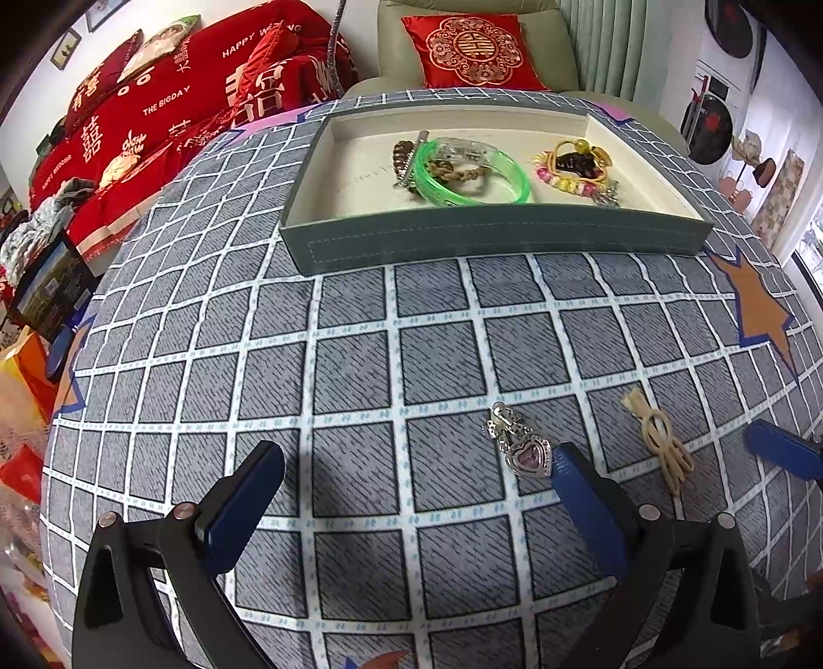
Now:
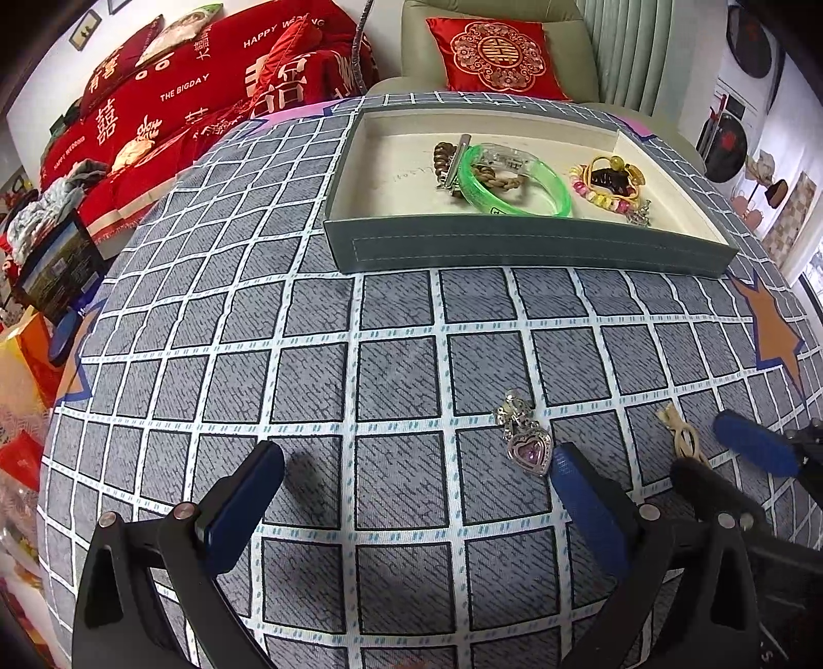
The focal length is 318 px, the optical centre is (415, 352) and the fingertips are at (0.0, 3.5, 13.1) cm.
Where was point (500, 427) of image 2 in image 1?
[451, 415]
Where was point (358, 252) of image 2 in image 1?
[315, 255]
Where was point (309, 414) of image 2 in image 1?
[272, 410]
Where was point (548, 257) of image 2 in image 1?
[504, 245]
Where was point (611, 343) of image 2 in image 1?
[571, 327]
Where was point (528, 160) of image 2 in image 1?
[486, 151]
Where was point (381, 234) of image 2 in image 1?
[335, 235]
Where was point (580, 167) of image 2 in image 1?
[545, 153]
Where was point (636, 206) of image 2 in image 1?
[602, 187]
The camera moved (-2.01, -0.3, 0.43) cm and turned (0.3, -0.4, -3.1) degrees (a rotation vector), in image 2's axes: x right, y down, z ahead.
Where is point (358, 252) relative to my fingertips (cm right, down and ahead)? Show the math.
Match in image 1: (315, 255)
Lens distortion: too large to triangulate
Estimated depth: about 15.1 cm
Right of the camera: about -2.8 cm
Down from the camera: about -5.0 cm
Offset = (right, down, depth) - fingertips = (-2.8, -5.0, 15.1) - (0.0, 3.5, 13.1) = (-2.8, -8.5, 2.0) cm
Is that point where the fingertips would close? no
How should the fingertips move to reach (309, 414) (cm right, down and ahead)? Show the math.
Match in image 1: (272, 410)
Lens distortion: too large to triangulate
Estimated depth: about 12.5 cm
Right of the camera: about -4.4 cm
Down from the camera: about 2.6 cm
Offset = (right, down, depth) - fingertips = (-4.4, 2.6, 12.5) - (0.0, 3.5, 13.1) = (-4.4, -0.9, -0.6) cm
Is that point where the fingertips would close? maybe
